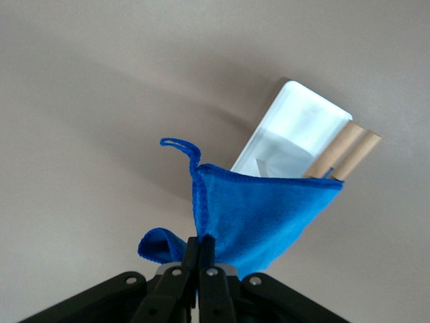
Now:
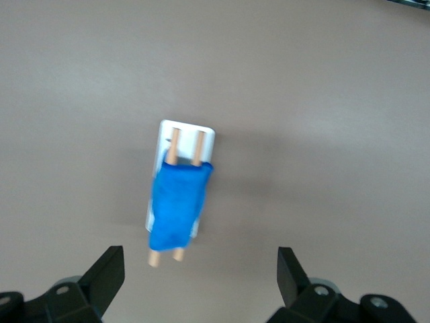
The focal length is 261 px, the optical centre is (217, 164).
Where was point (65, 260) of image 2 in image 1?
[90, 215]
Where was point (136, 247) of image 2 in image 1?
[181, 227]
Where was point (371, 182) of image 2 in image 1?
out of view
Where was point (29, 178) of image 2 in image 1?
[67, 100]
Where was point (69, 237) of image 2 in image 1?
[102, 191]
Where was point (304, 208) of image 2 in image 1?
[400, 246]
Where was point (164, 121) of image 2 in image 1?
[290, 82]
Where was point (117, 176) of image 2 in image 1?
[190, 137]
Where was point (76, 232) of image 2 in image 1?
[112, 188]
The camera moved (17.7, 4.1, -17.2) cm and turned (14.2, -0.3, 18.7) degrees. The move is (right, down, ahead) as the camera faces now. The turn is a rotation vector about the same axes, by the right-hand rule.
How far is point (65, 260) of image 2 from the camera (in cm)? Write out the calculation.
In image 1: (90, 215)
Lens distortion: small
Corrected for the turn = (90, 215) rotated by (-14.2, 0.3, -18.7) degrees = (115, 329)
Disparity in y = 329 − 260 = 69 px
Pixels from centre = 329 − 164 = 165 px
Depth = (focal length × move down − pixels from centre × move ahead) ÷ disparity = (261 × 4.1 − 165 × (-17.2)) ÷ 69 = (1070.1 − (-2838)) ÷ 69 = 3908.1 ÷ 69 = 56.6 cm
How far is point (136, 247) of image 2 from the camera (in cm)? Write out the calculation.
In image 1: (181, 227)
Lens distortion: small
Corrected for the turn = (181, 227) rotated by (-14.2, 0.3, -18.7) degrees = (214, 309)
Disparity in x = 214 − 136 = 78 px
Pixels from centre = 214 − 217 = -3 px
Depth = (focal length × move right − pixels from centre × move ahead) ÷ disparity = (261 × 17.7 − (-3) × (-17.2)) ÷ 78 = (4619.7 − 51.6) ÷ 78 = 4568.1 ÷ 78 = 58.6 cm
